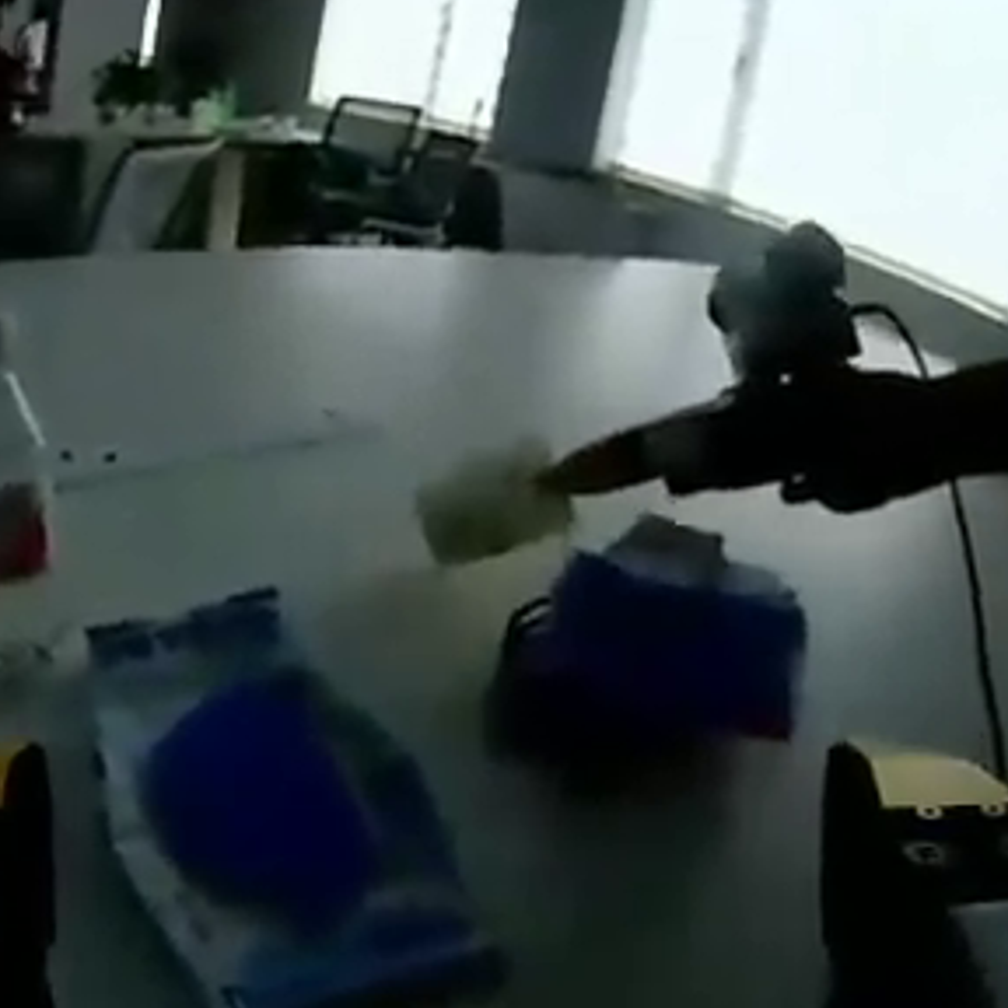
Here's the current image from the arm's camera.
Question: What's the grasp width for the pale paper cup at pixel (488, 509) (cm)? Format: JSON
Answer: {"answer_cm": 7.3}

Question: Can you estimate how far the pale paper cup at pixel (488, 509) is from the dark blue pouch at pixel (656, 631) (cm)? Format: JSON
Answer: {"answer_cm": 12.3}

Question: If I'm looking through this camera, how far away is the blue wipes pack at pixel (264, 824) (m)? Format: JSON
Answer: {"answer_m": 0.248}

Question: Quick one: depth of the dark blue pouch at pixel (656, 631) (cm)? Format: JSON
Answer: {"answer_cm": 33.4}

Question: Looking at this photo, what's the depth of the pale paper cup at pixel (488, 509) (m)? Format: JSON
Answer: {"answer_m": 0.415}

